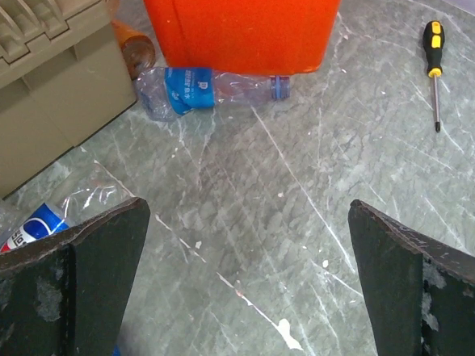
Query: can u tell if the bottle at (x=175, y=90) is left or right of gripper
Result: Left
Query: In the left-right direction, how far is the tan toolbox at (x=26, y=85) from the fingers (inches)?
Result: 8.6 inches left
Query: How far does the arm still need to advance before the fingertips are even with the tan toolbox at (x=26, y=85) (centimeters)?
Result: 18.3 centimeters
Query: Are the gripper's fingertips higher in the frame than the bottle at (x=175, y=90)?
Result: No
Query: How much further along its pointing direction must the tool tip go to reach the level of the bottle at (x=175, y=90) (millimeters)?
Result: 268 millimeters
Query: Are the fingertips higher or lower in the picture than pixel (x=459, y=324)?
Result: Higher
